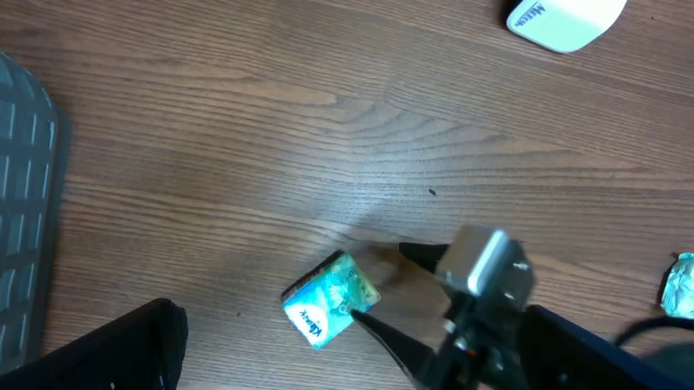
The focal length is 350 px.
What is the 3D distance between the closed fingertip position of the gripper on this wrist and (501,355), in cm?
16.6

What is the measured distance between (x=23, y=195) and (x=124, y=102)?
0.374ft

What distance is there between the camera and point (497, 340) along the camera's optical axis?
0.21 meters

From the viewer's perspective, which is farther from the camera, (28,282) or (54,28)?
(54,28)

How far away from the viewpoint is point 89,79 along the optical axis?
30.6 cm

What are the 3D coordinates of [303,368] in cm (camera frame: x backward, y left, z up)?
(-33.1, 4.3, -16.3)

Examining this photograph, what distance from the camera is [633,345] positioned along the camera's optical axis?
393mm

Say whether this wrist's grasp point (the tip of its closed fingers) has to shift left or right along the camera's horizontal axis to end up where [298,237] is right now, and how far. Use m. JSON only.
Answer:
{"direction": "left", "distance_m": 0.046}

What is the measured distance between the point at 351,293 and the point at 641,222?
0.35 meters

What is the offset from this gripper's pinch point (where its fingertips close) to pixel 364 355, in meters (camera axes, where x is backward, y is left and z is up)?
(-0.246, -0.017, -0.122)

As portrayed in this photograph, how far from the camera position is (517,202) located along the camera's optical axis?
373 millimetres

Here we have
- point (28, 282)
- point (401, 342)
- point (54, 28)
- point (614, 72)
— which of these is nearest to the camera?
point (401, 342)

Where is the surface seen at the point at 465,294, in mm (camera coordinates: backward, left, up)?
(-182, -61, -51)

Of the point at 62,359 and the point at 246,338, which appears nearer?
the point at 62,359

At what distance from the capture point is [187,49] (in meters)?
0.32

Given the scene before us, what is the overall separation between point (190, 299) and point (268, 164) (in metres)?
0.14

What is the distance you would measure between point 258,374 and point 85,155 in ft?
0.82

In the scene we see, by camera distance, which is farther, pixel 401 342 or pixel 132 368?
pixel 401 342

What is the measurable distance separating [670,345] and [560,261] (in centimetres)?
17.4

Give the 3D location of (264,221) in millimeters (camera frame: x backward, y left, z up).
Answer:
(-328, 79, -23)

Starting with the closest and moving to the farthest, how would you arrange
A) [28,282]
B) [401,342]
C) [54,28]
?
[401,342] → [28,282] → [54,28]

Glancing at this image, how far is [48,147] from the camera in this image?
261 millimetres

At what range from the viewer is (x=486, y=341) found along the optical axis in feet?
0.71

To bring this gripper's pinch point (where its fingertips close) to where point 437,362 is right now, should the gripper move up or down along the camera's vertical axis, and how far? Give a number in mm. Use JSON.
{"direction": "down", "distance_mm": 70}

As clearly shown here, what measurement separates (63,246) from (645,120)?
2.013ft

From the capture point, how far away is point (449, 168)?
1.184 ft

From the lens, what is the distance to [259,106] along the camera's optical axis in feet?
1.08
